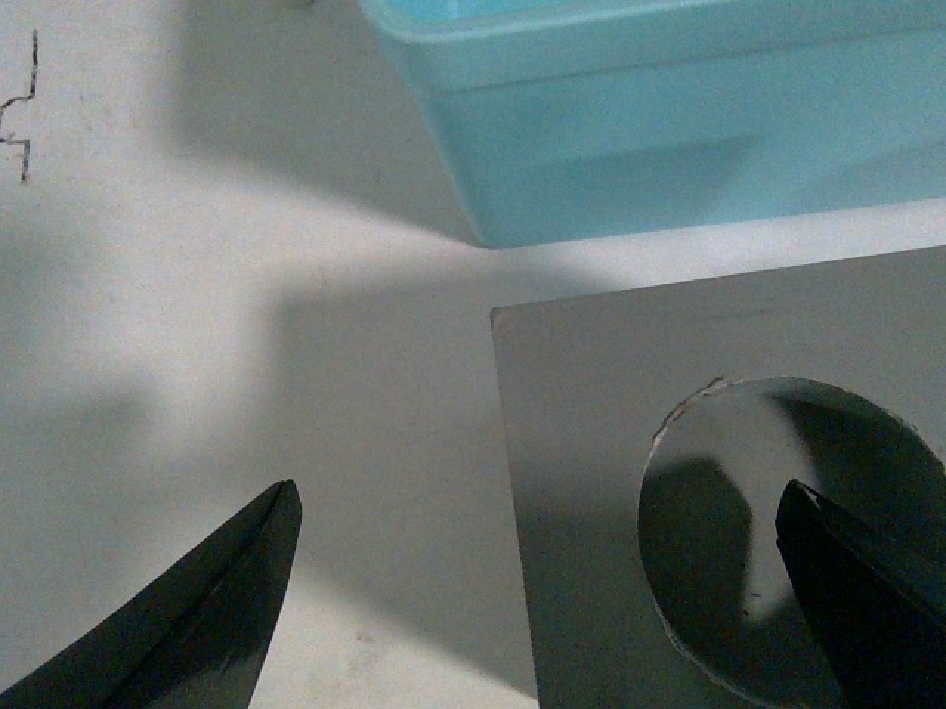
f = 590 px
How far is the blue box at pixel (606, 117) beyond where the jaws currently end, along the gripper axis? No need to be exact. Use a full sentence. Answer: The blue box lies ahead of the gripper tips, along the gripper axis, by 5 cm.
Operator check: the blue box left or right of TCP? Use a full sentence. Answer: Relative to the gripper, the blue box is on the right.
Should the gripper go up or down in the onboard camera view so it's aimed squarely at the blue box? Use a full sentence. Answer: For the fingers to point right at the blue box, the wrist-cam view says move up.
